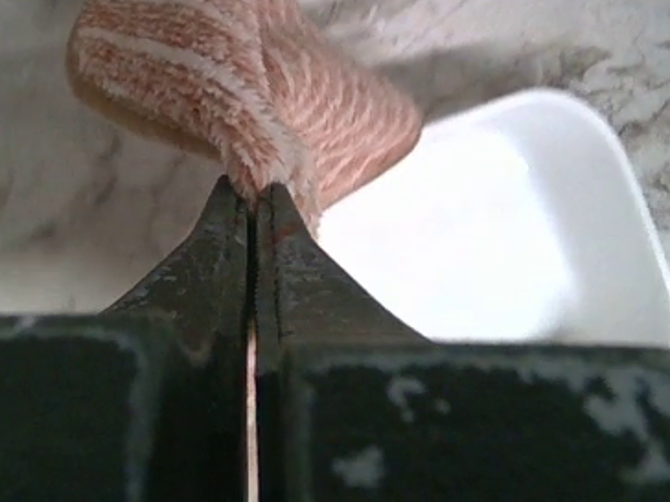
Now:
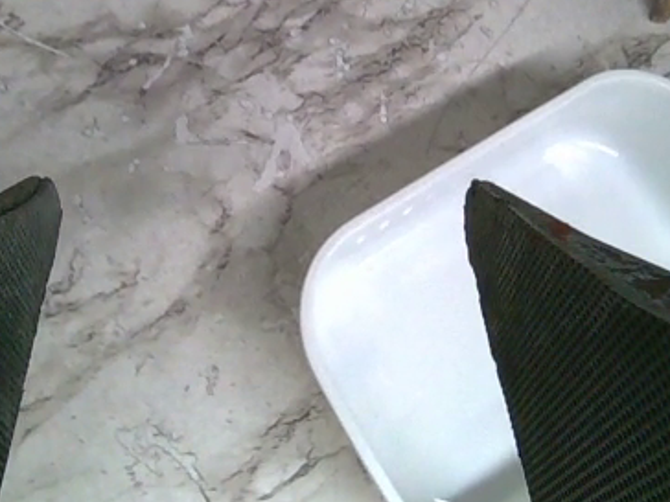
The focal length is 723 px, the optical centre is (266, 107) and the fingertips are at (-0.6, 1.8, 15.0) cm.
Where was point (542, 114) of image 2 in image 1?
[464, 120]
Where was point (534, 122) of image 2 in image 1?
[456, 125]
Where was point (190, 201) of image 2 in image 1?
[81, 123]
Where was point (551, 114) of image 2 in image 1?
[473, 122]
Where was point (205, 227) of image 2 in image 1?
[92, 153]
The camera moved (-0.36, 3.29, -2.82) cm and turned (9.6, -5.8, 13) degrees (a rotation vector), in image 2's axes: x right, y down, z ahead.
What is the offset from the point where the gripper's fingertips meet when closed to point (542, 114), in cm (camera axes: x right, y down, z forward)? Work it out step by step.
In image 1: (464, 120)
Lens distortion: small
With the camera's turn undone = (464, 120) rotated by (-9.6, 5.8, -13) degrees = (559, 188)
Disparity in y = 188 - 114 = 74 px
Pixels from centre = 188 - 107 = 81 px
Depth = (focal length * move down - pixels from centre * move ahead) / disparity = (723 * 3.29 - 81 * (-2.82)) / 74 = (2378.67 - (-228.42)) / 74 = 2607.09 / 74 = 35.2 cm
Right of the camera = (x - centre x) * depth / focal length = (542 - 266) * 35.2 / 723 = 13.4 cm
Down from the camera = (y - centre y) * depth / focal length = (114 - 107) * 35.2 / 723 = 0.3 cm
Offset = (right, down, depth) - fingertips = (13.4, 0.3, 35.2) - (-0.6, 1.8, 15.0) = (14.0, -1.5, 20.2) cm
Between the fingers? no
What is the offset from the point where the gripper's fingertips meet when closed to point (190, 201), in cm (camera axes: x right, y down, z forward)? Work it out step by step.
In image 1: (81, 123)
Lens distortion: small
With the camera's turn undone = (81, 123) rotated by (-9.6, 5.8, -13) degrees = (176, 277)
Disparity in y = 277 - 201 = 76 px
Pixels from centre = 277 - 107 = 170 px
Depth = (focal length * move down - pixels from centre * move ahead) / disparity = (723 * 3.29 - 170 * (-2.82)) / 76 = (2378.67 - (-479.4)) / 76 = 2858.07 / 76 = 37.6 cm
Right of the camera = (x - centre x) * depth / focal length = (190 - 266) * 37.6 / 723 = -4.0 cm
Down from the camera = (y - centre y) * depth / focal length = (201 - 107) * 37.6 / 723 = 4.9 cm
Offset = (right, down, depth) - fingertips = (-4.0, 4.9, 37.6) - (-0.6, 1.8, 15.0) = (-3.4, 3.1, 22.6) cm
Between the fingers? no
